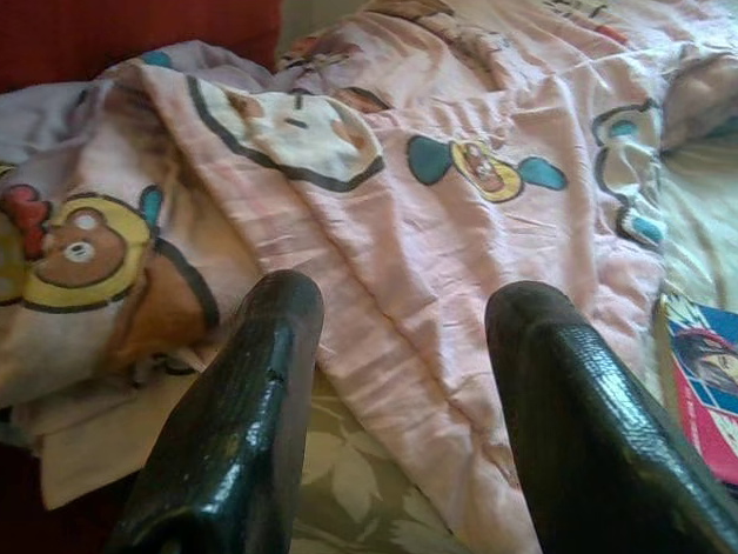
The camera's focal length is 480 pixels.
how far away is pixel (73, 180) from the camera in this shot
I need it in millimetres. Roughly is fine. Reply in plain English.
Maybe 301 millimeters.
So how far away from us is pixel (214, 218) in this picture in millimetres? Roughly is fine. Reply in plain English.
Depth: 316 millimeters.
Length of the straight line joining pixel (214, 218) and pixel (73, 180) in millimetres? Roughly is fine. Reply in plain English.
I'd say 90 millimeters.
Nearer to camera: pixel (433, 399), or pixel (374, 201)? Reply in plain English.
Pixel (433, 399), it seems.
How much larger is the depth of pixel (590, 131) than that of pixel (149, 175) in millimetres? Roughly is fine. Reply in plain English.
Pixel (590, 131) sits 162 millimeters further back.
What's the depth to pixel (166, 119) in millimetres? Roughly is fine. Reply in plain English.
Pixel (166, 119) sits about 322 millimeters away.
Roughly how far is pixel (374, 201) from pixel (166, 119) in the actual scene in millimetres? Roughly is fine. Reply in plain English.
Close to 153 millimeters.
